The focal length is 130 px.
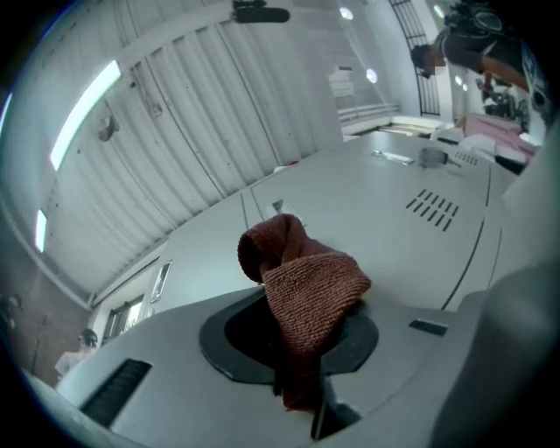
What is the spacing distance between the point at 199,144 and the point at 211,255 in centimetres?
132.1

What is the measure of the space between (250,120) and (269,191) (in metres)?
1.216

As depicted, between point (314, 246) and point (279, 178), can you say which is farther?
point (279, 178)

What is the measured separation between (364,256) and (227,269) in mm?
163

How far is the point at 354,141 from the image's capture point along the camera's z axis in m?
0.386

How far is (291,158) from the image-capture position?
54.79 inches

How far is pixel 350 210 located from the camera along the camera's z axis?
163mm

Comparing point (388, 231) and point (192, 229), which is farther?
point (192, 229)

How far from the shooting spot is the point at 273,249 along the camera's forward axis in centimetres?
8.6

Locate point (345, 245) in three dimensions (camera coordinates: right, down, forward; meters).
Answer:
(0.067, 0.024, 0.130)

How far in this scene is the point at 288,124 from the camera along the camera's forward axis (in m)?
1.188

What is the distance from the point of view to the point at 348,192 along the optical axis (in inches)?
7.51

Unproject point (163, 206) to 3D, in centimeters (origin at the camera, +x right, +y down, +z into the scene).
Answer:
(-129.9, -18.4, 115.7)

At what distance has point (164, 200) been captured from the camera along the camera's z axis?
1.140 meters

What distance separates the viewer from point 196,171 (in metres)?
1.133

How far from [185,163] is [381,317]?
1.545 m

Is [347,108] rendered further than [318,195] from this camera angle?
Yes
